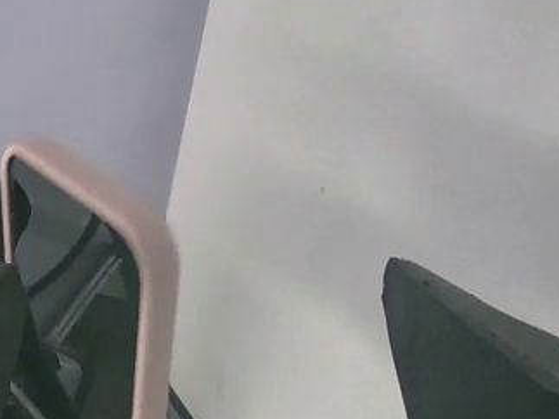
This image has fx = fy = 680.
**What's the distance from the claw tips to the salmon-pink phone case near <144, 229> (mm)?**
My estimate: 24 millimetres.

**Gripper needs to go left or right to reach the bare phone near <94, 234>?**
Left, as far as I can tell.

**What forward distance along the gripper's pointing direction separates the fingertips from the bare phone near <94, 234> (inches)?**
Still 0.9 inches.

